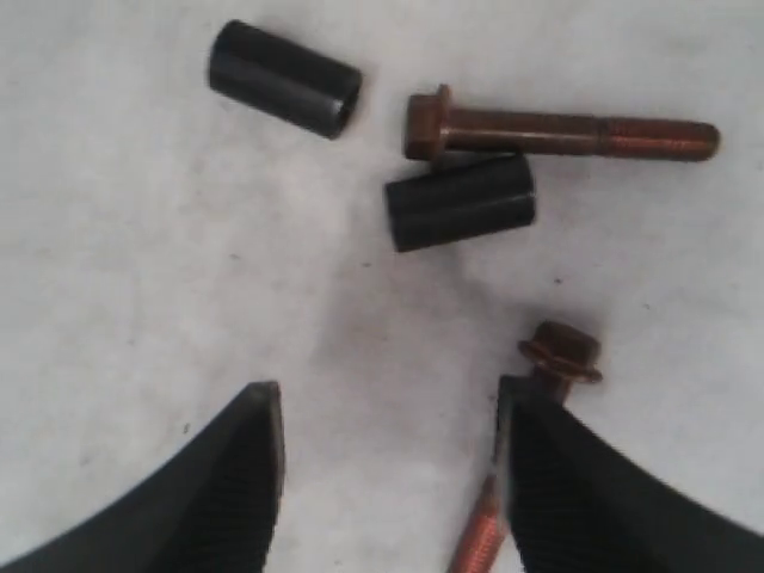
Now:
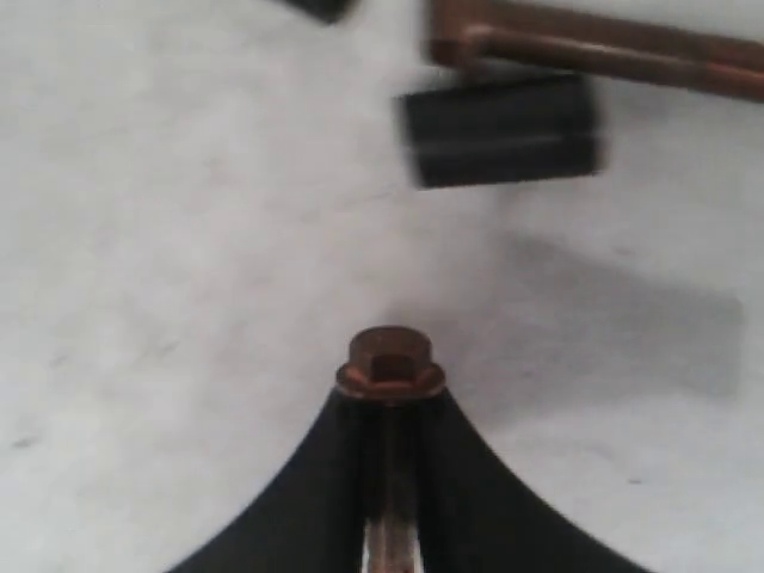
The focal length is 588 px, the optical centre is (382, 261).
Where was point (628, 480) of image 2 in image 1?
hidden
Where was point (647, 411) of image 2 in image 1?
hidden
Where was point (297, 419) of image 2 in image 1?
hidden
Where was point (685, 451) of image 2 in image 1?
hidden
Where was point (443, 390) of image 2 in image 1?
on the gripper
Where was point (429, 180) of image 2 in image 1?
moved
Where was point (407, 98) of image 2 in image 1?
moved
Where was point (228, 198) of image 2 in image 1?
[153, 310]
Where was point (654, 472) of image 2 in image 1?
hidden
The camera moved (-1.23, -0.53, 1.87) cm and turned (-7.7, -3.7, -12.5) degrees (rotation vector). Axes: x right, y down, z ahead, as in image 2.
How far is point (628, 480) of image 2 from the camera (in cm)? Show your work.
In image 1: hidden, so can't triangulate
Estimated depth ≈ 13.8 cm
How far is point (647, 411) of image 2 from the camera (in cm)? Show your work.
In image 1: hidden, so can't triangulate
Estimated depth ≈ 13.4 cm
